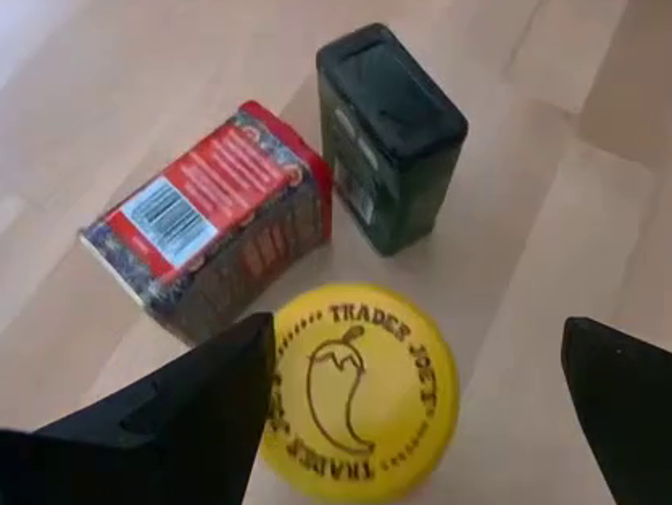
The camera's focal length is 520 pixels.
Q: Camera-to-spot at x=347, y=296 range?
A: about 4.8 in
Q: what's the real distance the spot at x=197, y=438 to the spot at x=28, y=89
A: about 11.1 in
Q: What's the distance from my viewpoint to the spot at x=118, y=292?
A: about 9.4 in
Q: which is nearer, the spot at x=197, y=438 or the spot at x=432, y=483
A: the spot at x=197, y=438
